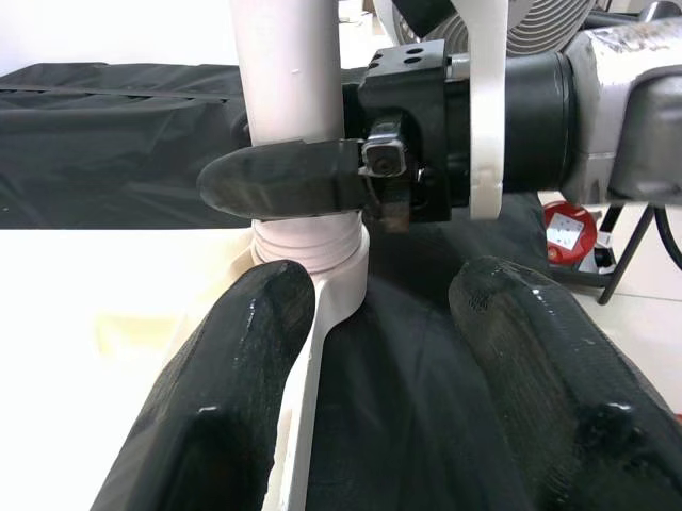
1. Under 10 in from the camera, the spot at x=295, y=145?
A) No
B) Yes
B
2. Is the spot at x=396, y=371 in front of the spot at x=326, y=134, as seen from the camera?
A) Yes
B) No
B
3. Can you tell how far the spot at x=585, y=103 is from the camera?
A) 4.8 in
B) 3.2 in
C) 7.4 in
A
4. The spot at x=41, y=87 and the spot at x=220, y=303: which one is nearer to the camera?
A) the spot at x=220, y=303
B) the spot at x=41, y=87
A
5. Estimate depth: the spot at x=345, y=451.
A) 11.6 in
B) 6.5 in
B
